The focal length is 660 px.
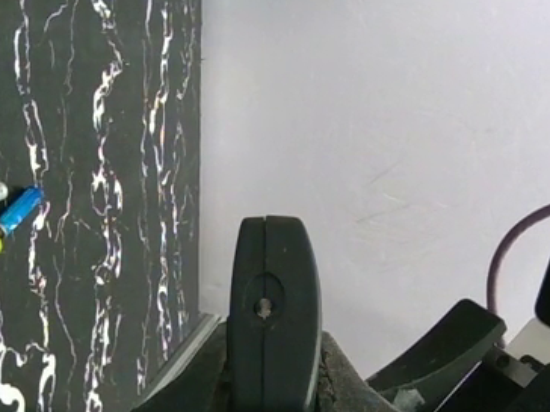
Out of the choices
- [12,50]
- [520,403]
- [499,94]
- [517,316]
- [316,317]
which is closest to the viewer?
[316,317]

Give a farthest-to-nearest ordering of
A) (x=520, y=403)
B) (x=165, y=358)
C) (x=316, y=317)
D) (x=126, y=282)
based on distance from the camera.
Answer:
1. (x=165, y=358)
2. (x=126, y=282)
3. (x=520, y=403)
4. (x=316, y=317)

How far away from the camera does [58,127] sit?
1.371 feet

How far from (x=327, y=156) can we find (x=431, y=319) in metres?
0.232

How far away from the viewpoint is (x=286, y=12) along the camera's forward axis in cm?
73.5

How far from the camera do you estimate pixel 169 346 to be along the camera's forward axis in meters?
0.667

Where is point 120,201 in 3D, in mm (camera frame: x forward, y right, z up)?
(518, -122, 3)

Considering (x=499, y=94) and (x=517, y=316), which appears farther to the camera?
(x=517, y=316)

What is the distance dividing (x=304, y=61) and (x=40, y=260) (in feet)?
1.403

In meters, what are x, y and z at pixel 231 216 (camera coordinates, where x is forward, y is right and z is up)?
(0.789, -0.051, -0.014)

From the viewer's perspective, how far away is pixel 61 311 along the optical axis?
0.435 metres

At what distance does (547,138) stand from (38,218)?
1.771 ft

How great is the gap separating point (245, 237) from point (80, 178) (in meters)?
0.371

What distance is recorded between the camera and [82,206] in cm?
45.6

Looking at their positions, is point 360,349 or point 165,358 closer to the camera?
point 165,358

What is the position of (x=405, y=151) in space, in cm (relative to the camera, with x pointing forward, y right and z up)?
(74.0, 14.7, 6.0)

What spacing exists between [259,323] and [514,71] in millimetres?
676

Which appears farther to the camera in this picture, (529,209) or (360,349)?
(360,349)

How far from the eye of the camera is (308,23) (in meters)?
0.733

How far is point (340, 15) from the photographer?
0.725 m

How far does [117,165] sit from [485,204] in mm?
424

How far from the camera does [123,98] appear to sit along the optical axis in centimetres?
51.0

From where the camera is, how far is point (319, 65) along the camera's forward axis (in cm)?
73.9
